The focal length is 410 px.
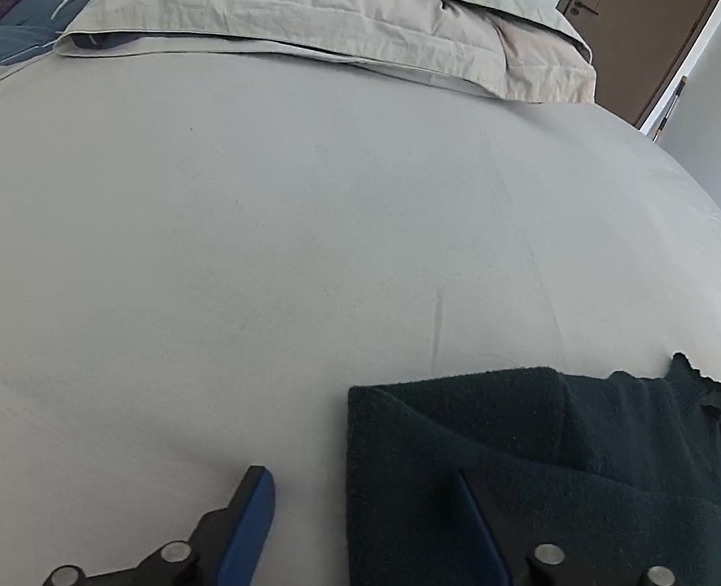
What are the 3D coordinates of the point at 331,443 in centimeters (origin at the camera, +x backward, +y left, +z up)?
(-12.7, 1.0, -5.0)

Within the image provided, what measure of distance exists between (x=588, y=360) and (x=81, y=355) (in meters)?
0.24

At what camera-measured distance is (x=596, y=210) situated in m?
0.33

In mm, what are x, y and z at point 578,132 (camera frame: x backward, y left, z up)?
(-541, -337, 270)

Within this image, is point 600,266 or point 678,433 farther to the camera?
point 600,266

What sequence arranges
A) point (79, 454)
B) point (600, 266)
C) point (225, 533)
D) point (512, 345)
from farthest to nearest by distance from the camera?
point (600, 266) > point (512, 345) > point (79, 454) > point (225, 533)

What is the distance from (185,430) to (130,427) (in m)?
0.02

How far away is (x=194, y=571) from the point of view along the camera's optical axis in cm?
6.3

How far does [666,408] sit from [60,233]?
0.33m

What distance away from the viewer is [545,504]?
115 millimetres

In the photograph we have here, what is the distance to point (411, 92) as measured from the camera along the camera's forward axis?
0.40 m

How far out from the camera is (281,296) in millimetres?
165

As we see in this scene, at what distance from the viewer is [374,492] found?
111 millimetres

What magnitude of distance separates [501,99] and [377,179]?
0.36 meters

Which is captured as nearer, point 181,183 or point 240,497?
point 240,497

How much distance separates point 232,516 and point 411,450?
2.42 inches

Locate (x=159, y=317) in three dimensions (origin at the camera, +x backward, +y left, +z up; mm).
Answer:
(-143, 78, -7)

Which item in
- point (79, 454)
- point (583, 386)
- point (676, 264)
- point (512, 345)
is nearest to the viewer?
point (79, 454)

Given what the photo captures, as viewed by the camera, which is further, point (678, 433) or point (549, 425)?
point (678, 433)

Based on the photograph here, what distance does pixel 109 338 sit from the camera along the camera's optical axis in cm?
13.2

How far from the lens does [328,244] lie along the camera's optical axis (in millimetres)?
194

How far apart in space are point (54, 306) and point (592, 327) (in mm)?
276

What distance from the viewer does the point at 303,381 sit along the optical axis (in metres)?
0.14
